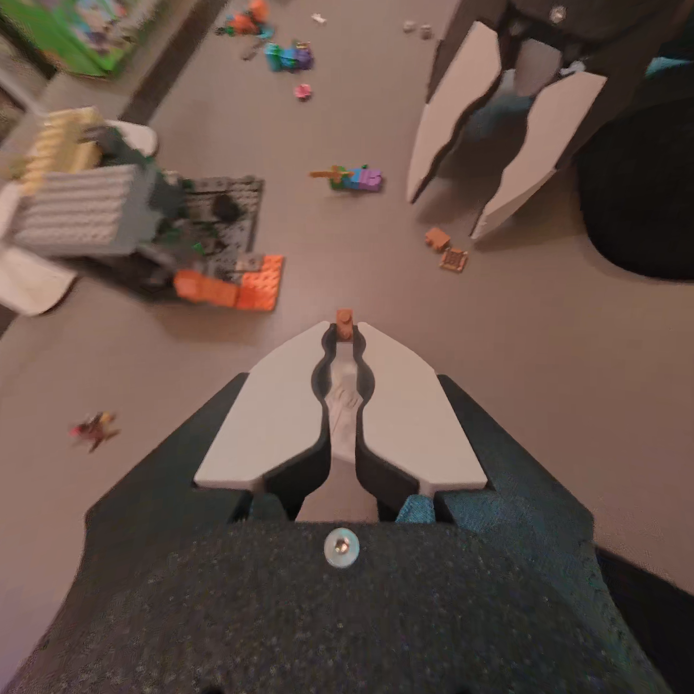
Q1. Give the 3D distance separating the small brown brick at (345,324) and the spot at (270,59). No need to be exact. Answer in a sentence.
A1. That's roughly 0.33 m.

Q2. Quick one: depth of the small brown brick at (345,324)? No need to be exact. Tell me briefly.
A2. About 0.14 m.

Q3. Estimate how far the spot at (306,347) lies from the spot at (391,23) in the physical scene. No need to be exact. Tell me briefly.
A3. About 0.37 m apart.

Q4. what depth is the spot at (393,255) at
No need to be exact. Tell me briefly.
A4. About 0.23 m.

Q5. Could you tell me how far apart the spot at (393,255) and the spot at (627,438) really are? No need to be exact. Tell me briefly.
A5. Best guess: 0.19 m.

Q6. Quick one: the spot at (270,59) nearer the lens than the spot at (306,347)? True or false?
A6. false

